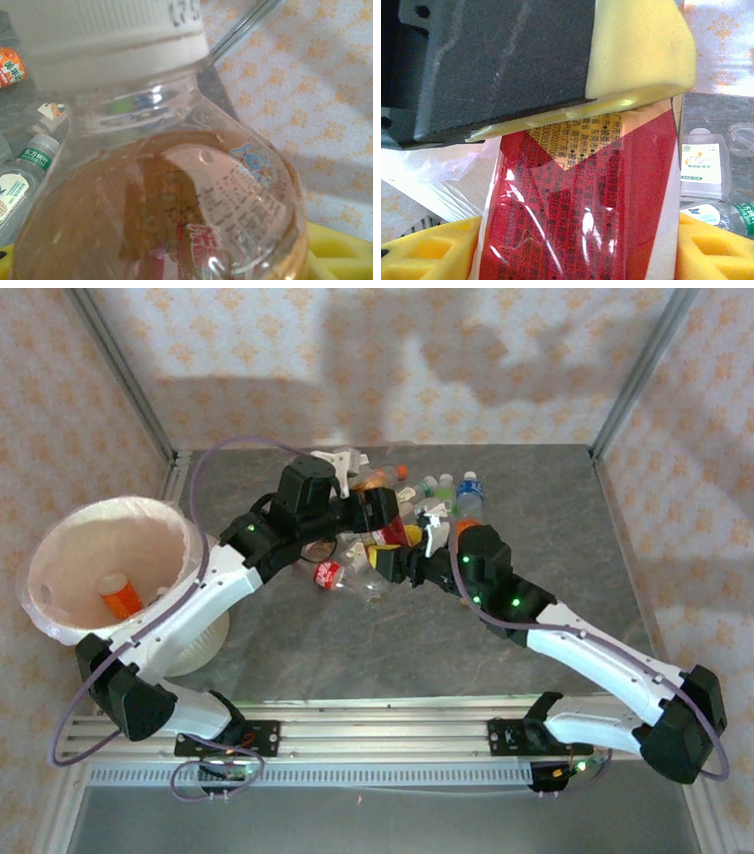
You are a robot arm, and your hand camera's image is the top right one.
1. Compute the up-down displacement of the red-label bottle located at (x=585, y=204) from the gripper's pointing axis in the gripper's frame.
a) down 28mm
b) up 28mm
b)
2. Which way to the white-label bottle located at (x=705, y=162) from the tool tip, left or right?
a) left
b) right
b)
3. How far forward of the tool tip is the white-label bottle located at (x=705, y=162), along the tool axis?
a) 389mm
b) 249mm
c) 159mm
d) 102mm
b)
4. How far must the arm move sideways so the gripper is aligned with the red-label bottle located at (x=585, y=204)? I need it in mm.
right 4mm
